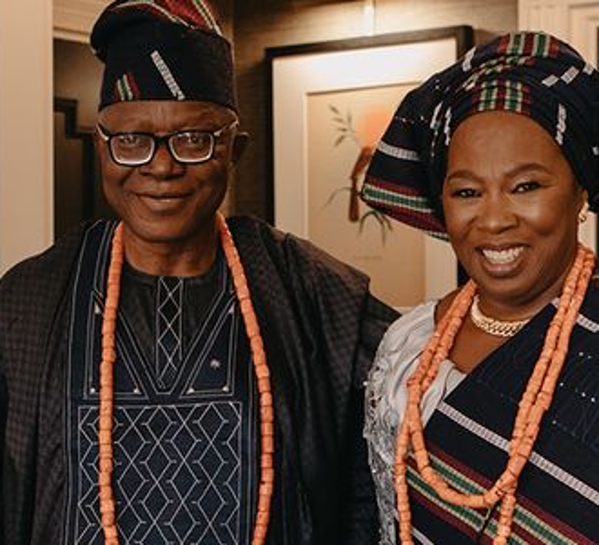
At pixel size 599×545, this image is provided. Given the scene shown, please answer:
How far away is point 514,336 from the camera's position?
1873 mm

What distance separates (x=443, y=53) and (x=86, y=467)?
230 centimetres

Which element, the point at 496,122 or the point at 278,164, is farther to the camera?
the point at 278,164

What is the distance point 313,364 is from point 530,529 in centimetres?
56

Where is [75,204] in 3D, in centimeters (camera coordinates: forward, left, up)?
(420, 61, 18)

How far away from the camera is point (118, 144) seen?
217 cm

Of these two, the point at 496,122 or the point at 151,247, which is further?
the point at 151,247

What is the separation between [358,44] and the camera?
14.3ft

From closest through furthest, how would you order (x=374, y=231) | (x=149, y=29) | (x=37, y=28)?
(x=149, y=29)
(x=37, y=28)
(x=374, y=231)

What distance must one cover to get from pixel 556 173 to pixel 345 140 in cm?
260

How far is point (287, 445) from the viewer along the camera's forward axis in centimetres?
220

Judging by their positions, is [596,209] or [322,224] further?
[322,224]

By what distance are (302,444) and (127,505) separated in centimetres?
26

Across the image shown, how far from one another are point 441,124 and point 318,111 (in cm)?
258

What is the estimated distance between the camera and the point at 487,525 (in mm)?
1831

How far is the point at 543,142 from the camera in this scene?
1803 millimetres

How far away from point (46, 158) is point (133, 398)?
0.83 m

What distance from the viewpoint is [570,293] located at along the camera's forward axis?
1834 millimetres

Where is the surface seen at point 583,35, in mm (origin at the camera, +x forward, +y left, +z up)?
(3942, -712, 593)

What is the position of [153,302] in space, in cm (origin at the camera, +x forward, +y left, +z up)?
(225, 21, -4)

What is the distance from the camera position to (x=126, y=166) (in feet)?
7.12

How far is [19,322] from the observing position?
90.7 inches

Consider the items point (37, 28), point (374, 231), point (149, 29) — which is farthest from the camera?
point (374, 231)
